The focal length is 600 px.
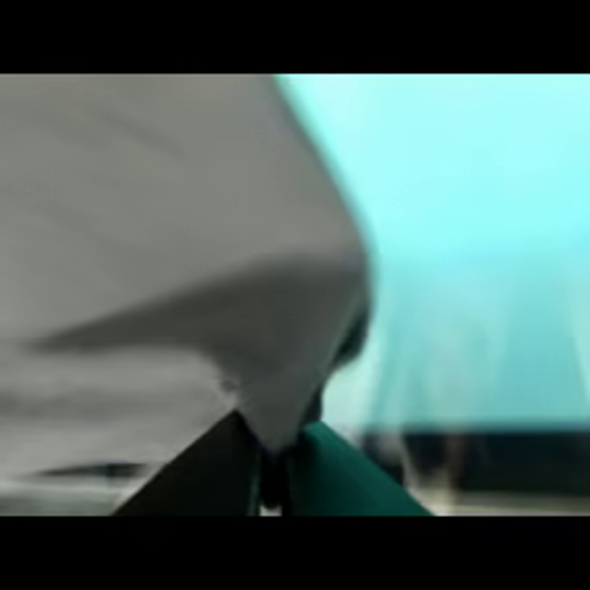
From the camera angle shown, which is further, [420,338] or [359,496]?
[420,338]

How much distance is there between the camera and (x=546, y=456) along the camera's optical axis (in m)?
0.209

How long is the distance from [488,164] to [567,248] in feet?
0.104

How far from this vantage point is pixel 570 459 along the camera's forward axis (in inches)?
8.14

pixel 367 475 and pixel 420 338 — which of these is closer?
pixel 367 475

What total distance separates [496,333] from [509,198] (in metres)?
0.046

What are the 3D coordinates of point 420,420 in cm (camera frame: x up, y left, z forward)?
(-3.3, -5.9, 21.5)

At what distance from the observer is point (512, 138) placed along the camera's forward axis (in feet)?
0.454

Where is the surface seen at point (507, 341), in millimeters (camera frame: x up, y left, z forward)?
(-4, -75, 180)

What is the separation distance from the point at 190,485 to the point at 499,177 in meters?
0.102

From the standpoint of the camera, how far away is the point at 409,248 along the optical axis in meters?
0.167

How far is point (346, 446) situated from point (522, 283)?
6.6 cm

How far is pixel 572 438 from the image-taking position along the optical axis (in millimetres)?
200

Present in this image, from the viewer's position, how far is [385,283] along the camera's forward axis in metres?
0.178

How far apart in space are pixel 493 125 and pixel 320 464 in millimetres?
87

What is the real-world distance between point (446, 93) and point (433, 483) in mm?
155

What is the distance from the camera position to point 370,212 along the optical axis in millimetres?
162

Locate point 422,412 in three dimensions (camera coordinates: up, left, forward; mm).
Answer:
(-30, -59, 212)

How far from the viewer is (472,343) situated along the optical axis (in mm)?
184

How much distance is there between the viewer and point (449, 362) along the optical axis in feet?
0.631
